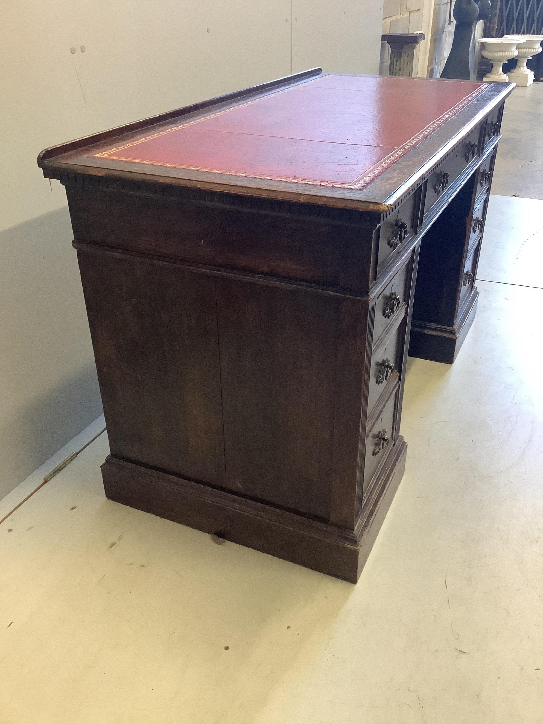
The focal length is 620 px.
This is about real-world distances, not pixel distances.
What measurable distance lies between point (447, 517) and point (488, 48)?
896 cm

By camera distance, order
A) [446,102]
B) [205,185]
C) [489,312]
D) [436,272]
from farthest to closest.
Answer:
[489,312], [436,272], [446,102], [205,185]

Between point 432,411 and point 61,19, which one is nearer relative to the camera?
point 61,19

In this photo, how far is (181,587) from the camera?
63.2 inches

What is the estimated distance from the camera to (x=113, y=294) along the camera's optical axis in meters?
1.56

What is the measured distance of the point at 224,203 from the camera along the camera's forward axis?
127 cm

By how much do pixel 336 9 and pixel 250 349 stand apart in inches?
119

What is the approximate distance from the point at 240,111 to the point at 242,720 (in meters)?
1.68

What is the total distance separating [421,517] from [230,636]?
2.21 ft

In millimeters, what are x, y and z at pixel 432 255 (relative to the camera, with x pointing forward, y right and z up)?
(2439, 636, 420)

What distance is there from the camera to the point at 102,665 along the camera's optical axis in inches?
55.6

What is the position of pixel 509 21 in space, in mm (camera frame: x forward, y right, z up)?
(9992, 3853, 5510)

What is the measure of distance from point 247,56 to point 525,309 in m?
1.74

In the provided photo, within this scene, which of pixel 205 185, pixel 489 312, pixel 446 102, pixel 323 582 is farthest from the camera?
pixel 489 312

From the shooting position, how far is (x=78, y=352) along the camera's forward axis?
2090mm

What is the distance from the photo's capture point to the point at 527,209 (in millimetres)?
4207

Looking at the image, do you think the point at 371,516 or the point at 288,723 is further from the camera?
the point at 371,516

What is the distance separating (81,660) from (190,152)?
122 cm

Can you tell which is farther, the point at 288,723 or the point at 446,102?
the point at 446,102

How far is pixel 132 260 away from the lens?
1.48 metres

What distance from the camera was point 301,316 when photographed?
1.37m

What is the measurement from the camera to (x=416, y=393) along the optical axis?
94.6 inches

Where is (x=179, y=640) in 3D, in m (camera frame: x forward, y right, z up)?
(1.47, -0.22, -0.66)
